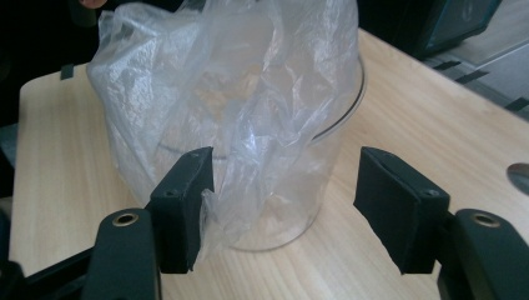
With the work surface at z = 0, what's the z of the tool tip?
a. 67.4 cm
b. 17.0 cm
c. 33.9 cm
b
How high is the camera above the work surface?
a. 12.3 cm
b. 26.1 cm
b
